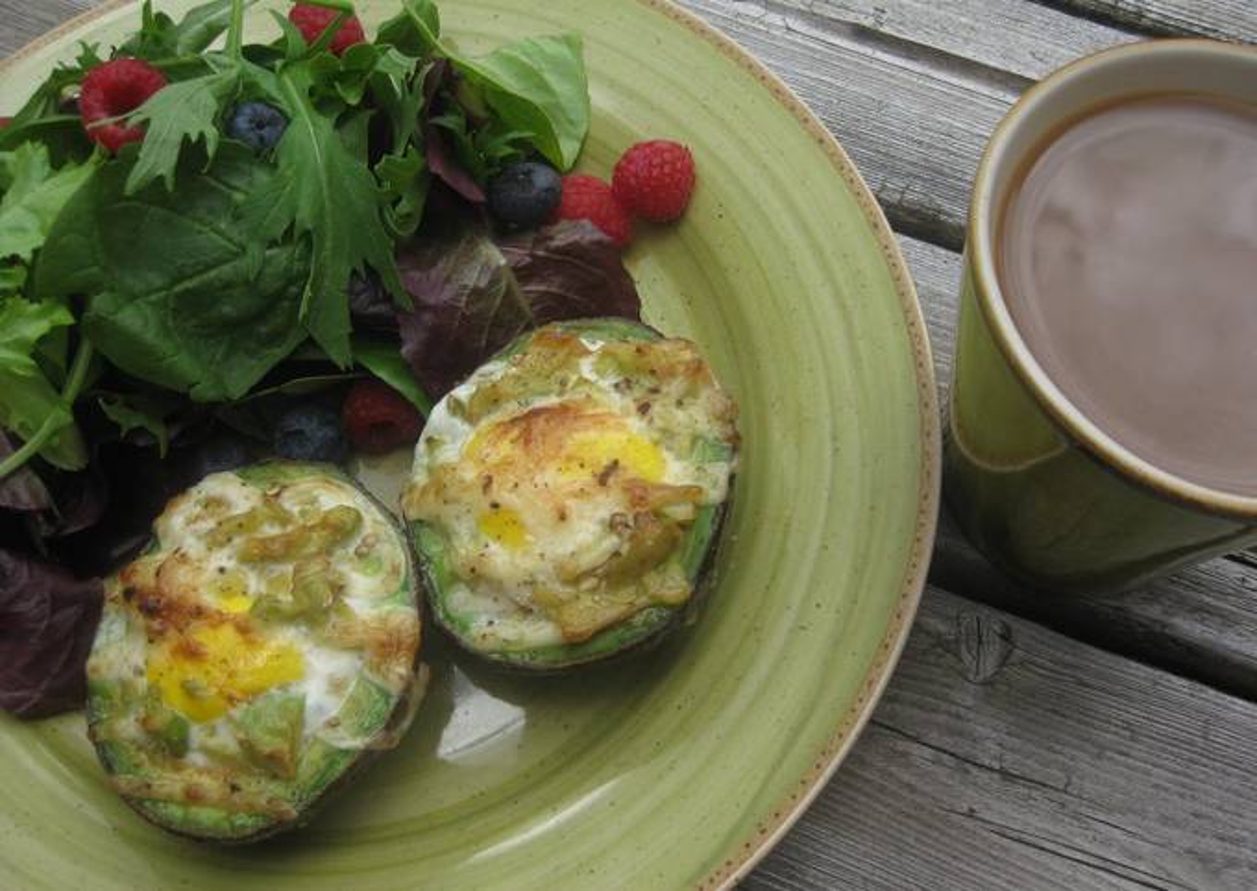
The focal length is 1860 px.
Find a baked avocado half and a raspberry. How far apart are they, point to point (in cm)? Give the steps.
Baked avocado half: pixel (254, 651), depth ≈ 39.1 cm
Raspberry: pixel (117, 100), depth ≈ 42.7 cm
Difference in the image plane ≈ 12.8 cm
Depth difference = 42.7 − 39.1 = 3.6 cm
Straight-line distance = √(difference in the image plane² + depth difference²) = √(12.8² + 3.6²) = 13.3 cm
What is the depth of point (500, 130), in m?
0.453
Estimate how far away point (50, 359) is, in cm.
42.8
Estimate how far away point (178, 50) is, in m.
0.445
